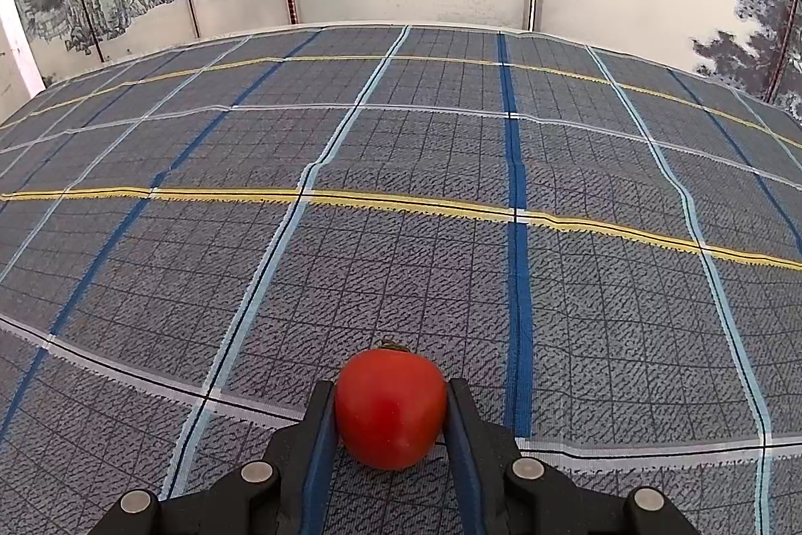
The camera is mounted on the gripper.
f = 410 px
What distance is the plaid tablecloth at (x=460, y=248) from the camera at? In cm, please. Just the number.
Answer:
17.2
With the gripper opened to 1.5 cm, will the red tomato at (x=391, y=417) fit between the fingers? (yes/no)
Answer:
No
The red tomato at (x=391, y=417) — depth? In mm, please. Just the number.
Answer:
101
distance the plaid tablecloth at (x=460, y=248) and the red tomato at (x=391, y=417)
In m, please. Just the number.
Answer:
0.092
